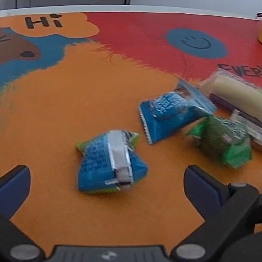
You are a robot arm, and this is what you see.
[INFO] true width of the blue packet at pixel 110,165 (cm): 4.1
